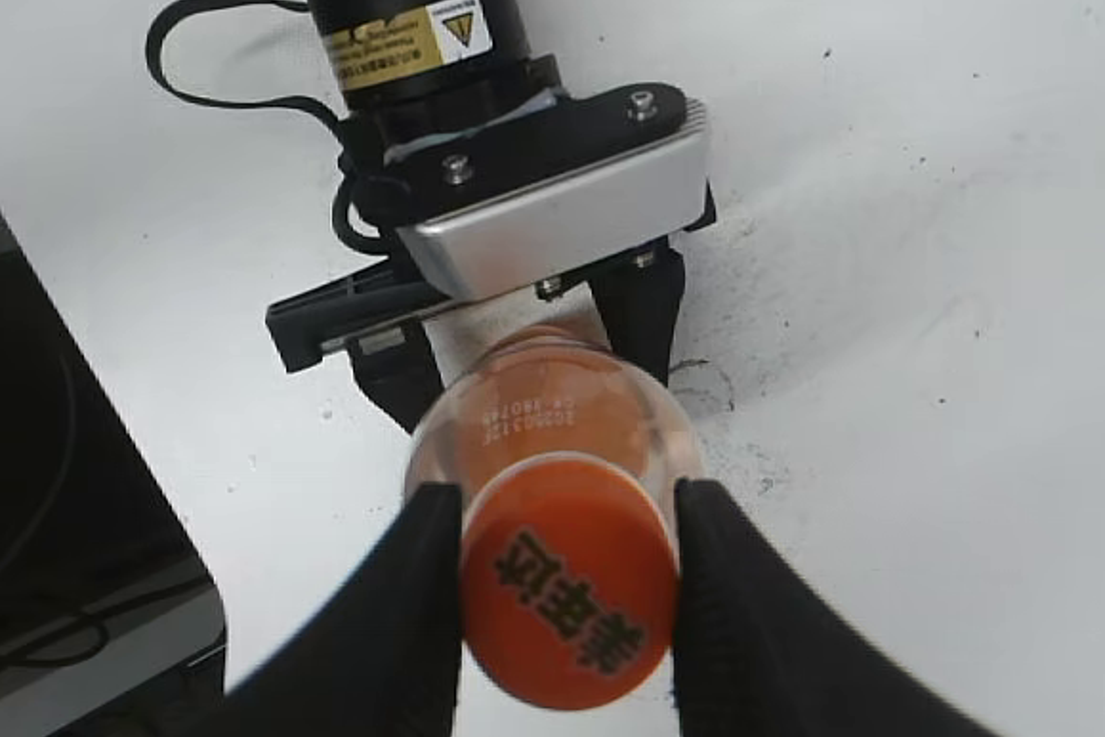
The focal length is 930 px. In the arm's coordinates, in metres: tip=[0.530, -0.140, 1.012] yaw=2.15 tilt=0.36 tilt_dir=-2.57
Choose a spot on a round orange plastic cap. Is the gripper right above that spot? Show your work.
Round orange plastic cap: pixel (571, 590)
Going straight down, the gripper lands at: (571, 561)
Error right in the image ≈ -0.001 m
Error up in the image ≈ -0.002 m
Image right, in the arm's axes = (cos(yaw), sin(yaw)) = (cos(2.15), sin(2.15)) = (-0.547, 0.837)
Image up, in the arm's axes = (-sin(yaw), cos(yaw)) = (-0.837, -0.547)
Move = error right × image right + error up × image up = -0.001 × (-0.547, 0.837) + (-0.002) × (-0.837, -0.547) = (0.002, 0.000) m
New position = tip + move = (0.530, -0.140) + (0.002, 0.000) = (0.532, -0.140) m
Distance to move = √(0.002² + 0.000²) = 0.002 m
Lined up (within 0.02 m)? 0.002 < 0.02, so yes
